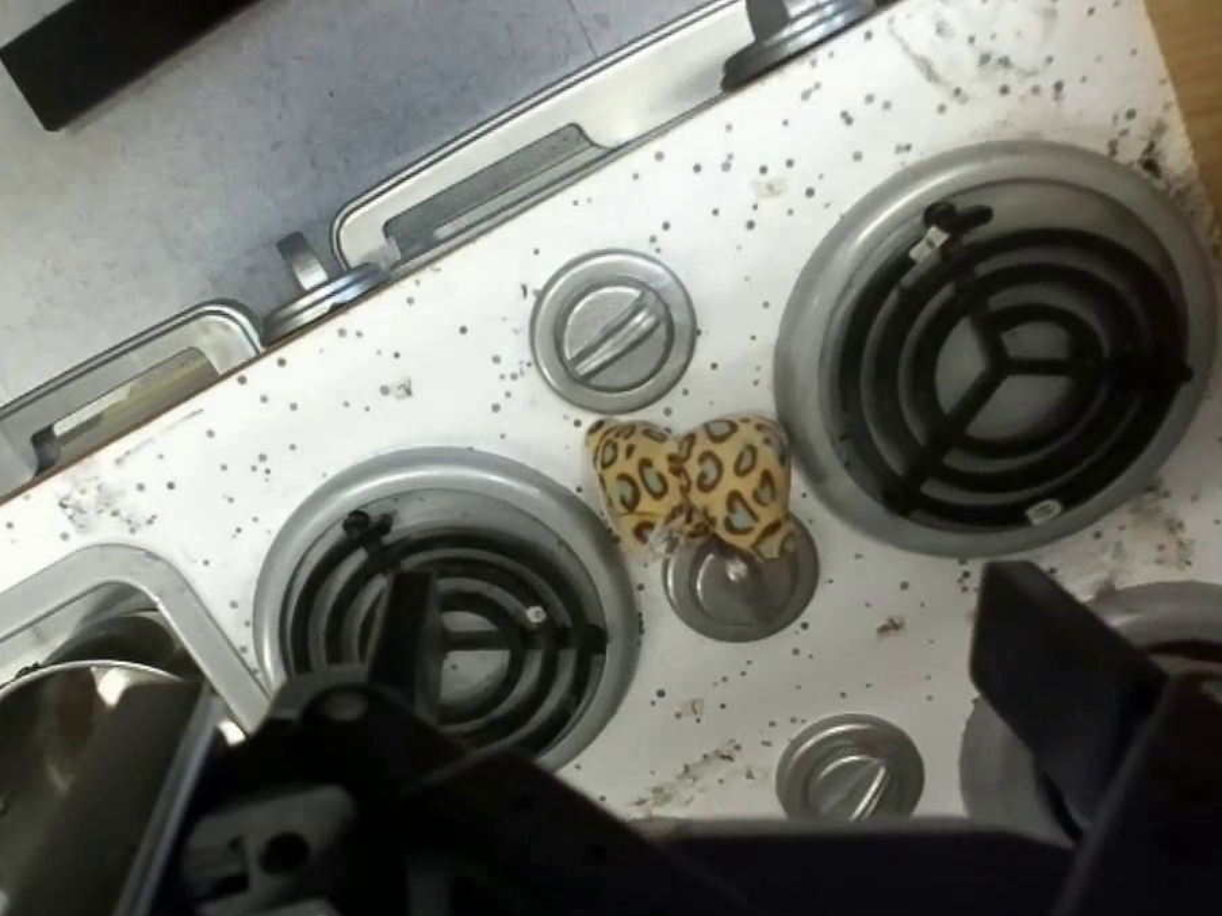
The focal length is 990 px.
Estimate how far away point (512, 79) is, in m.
0.802
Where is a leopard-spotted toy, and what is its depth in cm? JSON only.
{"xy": [694, 485], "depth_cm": 30.4}
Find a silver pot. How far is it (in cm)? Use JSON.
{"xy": [3, 786], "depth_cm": 40.8}
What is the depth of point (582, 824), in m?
0.085
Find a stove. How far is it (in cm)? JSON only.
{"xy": [454, 512], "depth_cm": 33.3}
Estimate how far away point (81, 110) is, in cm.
80.1
